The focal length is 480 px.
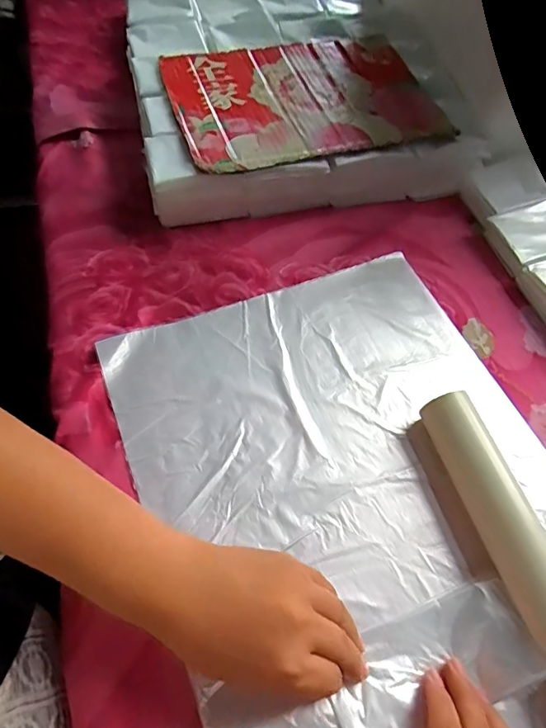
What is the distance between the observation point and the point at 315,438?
0.367 meters

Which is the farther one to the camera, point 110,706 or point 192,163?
point 192,163

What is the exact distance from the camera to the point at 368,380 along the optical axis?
40.1 centimetres

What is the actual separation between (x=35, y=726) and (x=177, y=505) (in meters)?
0.143

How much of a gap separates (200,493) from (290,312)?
0.176 m

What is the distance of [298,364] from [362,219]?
17.7 centimetres

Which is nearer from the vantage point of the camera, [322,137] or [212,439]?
[212,439]

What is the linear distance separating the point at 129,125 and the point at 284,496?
45.2cm

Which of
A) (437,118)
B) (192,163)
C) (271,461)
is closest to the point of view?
(271,461)

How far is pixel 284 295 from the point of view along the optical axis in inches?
17.18

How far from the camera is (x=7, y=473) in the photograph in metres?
0.251

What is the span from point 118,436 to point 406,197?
0.370m

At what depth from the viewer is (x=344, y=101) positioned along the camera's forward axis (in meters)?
0.498

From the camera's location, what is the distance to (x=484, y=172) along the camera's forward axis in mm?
502

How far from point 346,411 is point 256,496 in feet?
0.328

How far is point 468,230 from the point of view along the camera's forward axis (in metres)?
0.496

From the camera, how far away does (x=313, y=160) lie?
45.1cm

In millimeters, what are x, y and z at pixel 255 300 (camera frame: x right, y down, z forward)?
(-16, -58, 433)

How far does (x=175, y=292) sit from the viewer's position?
1.402ft

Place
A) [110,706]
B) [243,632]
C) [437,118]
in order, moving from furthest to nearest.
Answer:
1. [437,118]
2. [110,706]
3. [243,632]

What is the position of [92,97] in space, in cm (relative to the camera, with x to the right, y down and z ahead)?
(-20.5, -30.2, 54.1)

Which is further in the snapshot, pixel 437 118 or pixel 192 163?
pixel 437 118

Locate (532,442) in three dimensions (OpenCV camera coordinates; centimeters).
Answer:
(20.7, 6.2, 38.0)
